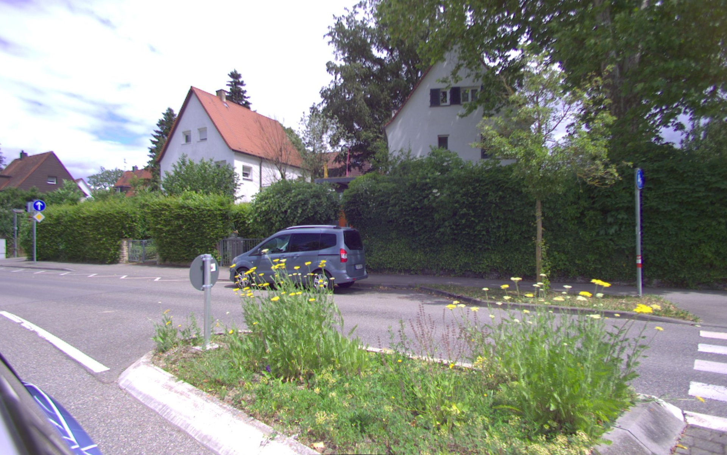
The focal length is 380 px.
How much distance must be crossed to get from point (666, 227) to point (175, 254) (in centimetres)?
1806

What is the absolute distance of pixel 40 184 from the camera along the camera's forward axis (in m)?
44.8

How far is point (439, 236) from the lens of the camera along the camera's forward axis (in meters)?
11.8

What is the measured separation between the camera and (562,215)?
1054 cm

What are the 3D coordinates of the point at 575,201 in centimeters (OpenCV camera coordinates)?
(617, -68, 1069)

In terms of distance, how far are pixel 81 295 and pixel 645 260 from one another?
47.9 ft

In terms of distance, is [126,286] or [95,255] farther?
[95,255]

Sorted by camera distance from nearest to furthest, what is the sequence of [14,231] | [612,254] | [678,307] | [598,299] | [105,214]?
[678,307] < [598,299] < [612,254] < [105,214] < [14,231]

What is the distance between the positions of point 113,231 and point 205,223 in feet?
21.2

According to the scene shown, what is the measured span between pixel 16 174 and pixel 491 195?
5758 centimetres

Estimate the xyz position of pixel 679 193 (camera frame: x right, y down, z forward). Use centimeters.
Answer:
(789, -77, 926)

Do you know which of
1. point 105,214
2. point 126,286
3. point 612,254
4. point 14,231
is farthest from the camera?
point 14,231

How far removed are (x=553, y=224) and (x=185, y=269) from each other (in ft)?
48.0

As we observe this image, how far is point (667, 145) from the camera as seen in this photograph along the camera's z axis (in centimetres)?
1009

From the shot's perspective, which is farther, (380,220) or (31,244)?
(31,244)

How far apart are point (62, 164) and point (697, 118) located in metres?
58.9

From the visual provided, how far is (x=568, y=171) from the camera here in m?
7.56

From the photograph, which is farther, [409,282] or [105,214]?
[105,214]

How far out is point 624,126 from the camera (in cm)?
1301

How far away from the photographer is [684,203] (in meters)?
9.29

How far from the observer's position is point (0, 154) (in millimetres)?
53599

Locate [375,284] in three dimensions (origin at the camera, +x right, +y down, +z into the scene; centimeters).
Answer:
(51, 168, 1117)

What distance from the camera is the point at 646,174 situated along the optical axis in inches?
375
